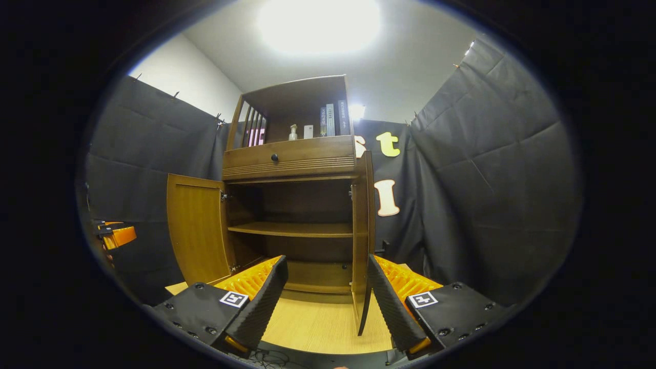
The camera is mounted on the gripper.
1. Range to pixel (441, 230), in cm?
86.4cm, roughly.
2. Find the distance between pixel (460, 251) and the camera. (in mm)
687mm or so.
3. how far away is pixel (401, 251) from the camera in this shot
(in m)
1.142m, roughly.
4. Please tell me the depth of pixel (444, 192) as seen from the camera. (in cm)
Maybe 86.1cm.
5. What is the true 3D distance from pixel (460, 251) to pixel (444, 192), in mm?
roughly 426mm
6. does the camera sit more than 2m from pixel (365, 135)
No.
